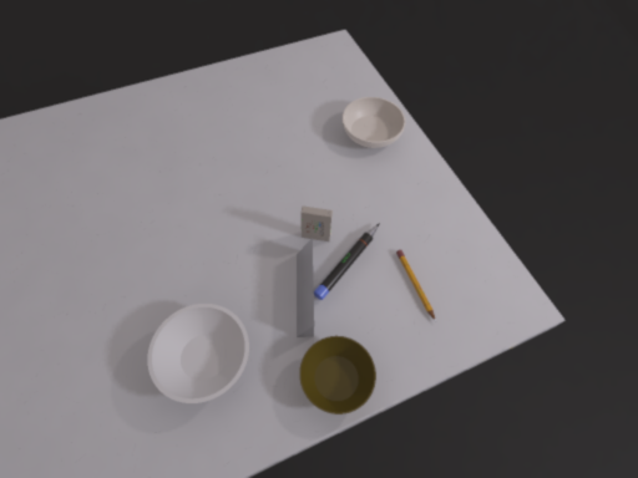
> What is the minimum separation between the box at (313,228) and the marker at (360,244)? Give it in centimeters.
3.1 cm
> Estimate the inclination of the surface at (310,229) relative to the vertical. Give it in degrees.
0°
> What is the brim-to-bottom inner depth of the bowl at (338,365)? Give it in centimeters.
2.5 cm
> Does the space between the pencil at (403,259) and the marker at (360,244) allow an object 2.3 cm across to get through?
yes
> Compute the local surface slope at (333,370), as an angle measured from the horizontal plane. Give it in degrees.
0°
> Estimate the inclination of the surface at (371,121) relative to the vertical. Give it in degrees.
88°
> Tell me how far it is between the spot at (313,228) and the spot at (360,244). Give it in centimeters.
6.8 cm
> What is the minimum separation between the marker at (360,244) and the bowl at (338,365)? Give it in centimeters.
5.8 cm
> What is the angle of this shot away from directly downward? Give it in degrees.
30°
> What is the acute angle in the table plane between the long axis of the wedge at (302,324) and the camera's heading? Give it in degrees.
4°
